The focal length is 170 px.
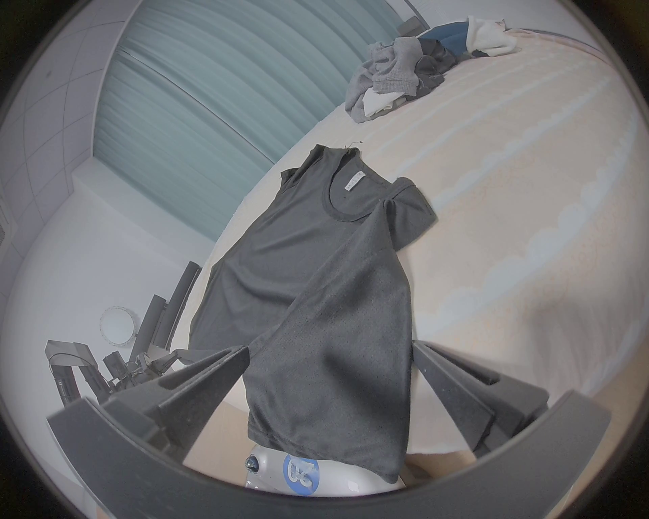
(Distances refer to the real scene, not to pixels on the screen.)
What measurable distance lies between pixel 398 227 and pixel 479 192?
0.067 metres

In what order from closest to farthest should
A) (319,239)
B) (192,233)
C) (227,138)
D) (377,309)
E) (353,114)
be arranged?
(377,309), (319,239), (353,114), (227,138), (192,233)

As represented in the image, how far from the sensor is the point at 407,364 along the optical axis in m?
0.075

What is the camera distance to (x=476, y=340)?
0.063 metres

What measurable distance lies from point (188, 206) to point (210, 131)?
1132 mm

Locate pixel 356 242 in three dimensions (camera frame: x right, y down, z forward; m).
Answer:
(0.028, -0.014, 0.144)

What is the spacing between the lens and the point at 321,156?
1.202 ft

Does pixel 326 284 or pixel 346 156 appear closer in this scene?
pixel 326 284

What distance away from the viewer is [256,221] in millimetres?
471

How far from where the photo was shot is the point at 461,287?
8.1cm

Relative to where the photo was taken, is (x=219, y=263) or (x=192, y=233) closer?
(x=219, y=263)

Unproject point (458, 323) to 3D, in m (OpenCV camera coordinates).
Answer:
(0.070, 0.033, 0.074)

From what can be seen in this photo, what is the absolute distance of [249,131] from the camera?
51.11 inches

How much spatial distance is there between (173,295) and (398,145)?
255.6 cm

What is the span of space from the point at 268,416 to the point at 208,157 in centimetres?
214.5

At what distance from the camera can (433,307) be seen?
0.286 ft

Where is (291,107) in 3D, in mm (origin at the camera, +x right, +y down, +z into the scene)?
(-269, -1268, 1158)

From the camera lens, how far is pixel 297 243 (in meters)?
0.234

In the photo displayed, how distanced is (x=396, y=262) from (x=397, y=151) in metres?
0.163

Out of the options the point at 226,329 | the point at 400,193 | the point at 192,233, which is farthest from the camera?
the point at 192,233

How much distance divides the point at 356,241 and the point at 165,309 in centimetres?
251.1

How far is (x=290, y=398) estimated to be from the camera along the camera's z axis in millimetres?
116

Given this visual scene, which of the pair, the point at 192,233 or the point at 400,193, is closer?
the point at 400,193
